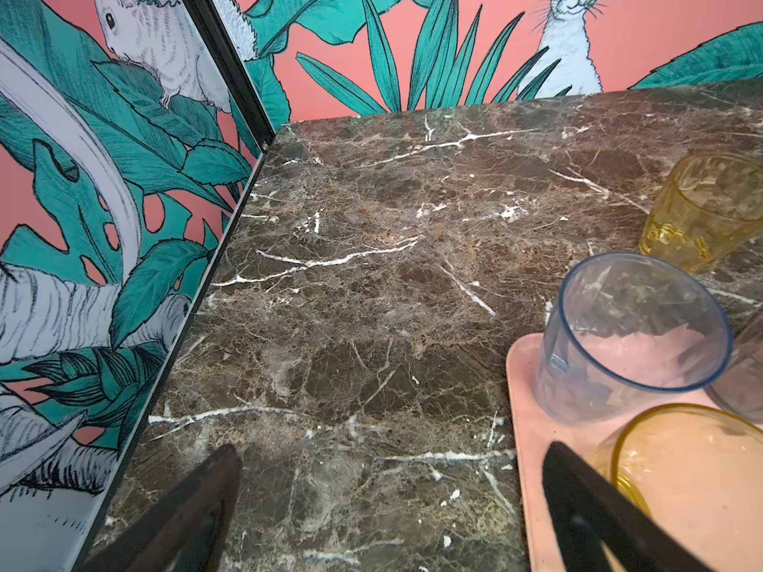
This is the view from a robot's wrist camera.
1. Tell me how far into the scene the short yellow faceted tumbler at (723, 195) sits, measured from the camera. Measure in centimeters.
32.1
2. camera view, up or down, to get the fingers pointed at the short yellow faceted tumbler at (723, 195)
up
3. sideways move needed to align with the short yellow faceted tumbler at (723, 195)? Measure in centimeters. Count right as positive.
+33.9
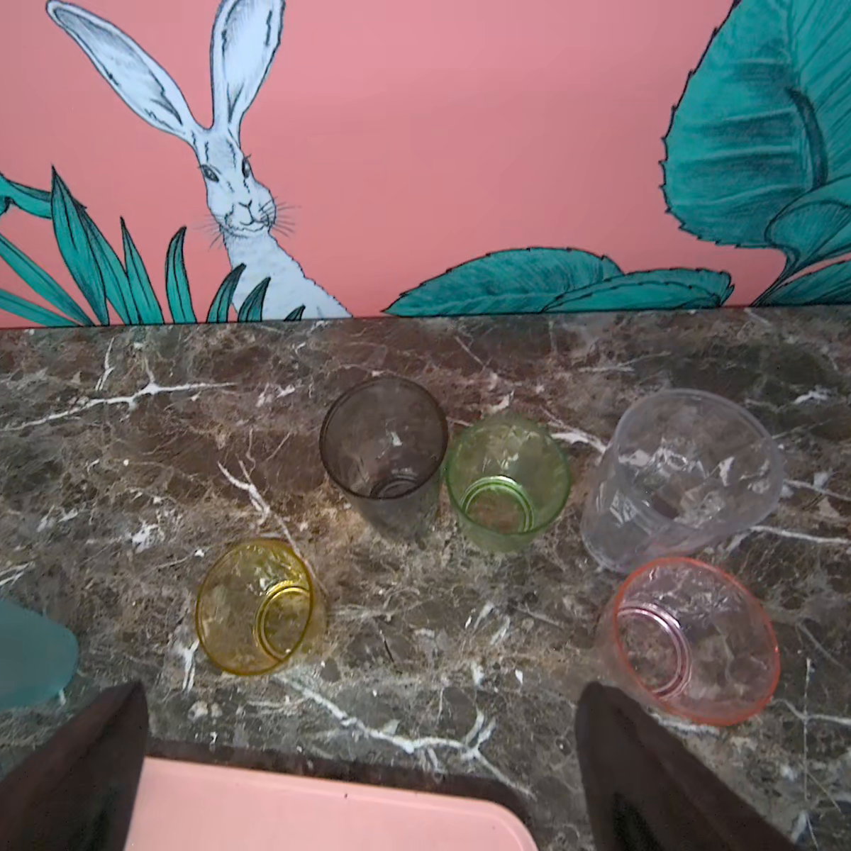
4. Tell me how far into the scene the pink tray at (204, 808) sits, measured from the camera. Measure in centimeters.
35.5
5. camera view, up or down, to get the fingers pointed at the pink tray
down
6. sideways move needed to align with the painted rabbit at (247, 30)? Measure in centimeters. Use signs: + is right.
-7.2
